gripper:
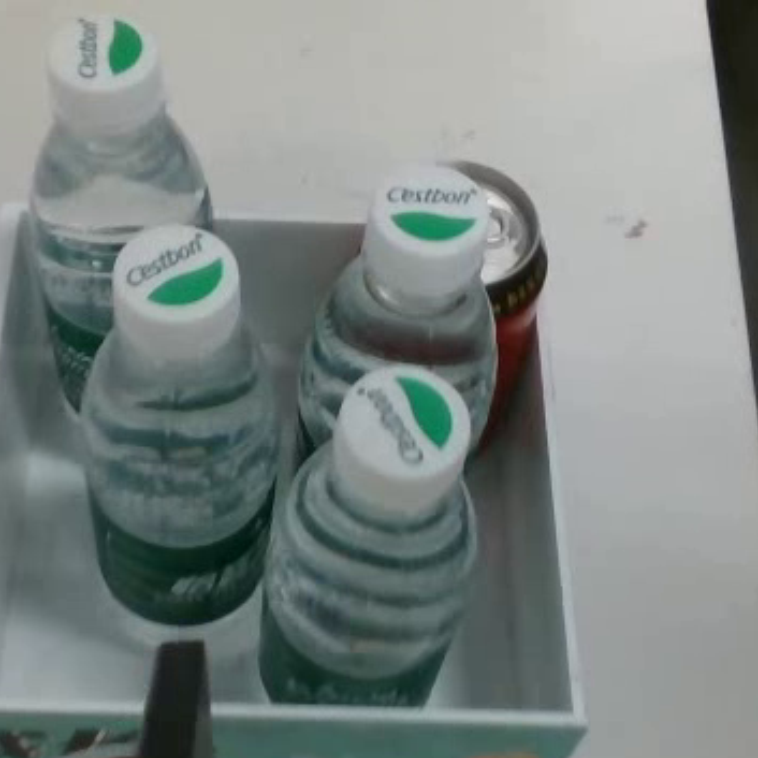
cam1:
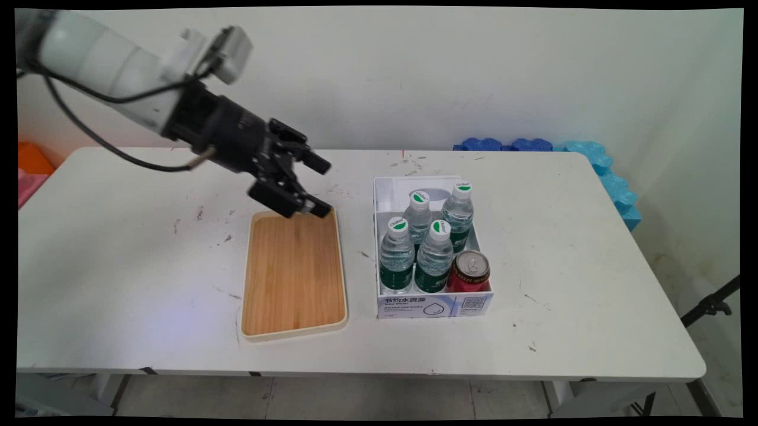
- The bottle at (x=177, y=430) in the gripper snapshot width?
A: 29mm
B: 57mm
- B
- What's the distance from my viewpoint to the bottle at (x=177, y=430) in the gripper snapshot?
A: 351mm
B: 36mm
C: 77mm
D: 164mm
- A
